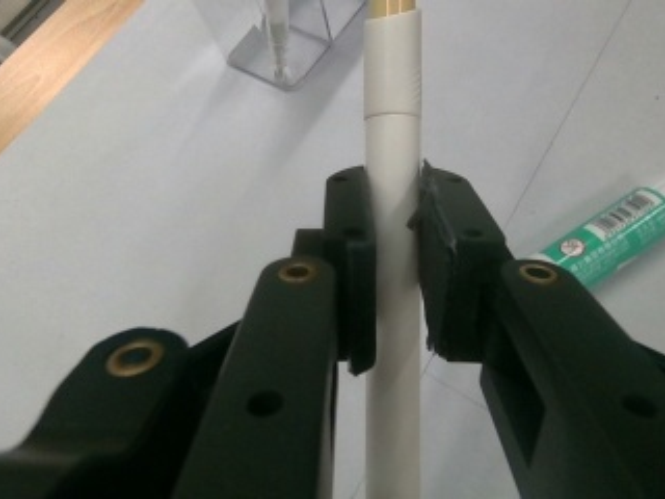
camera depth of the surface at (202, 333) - 23.0 cm
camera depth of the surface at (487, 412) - 19.0 cm
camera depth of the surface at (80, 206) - 27.8 cm
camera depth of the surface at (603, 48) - 24.4 cm
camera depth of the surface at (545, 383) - 5.9 cm
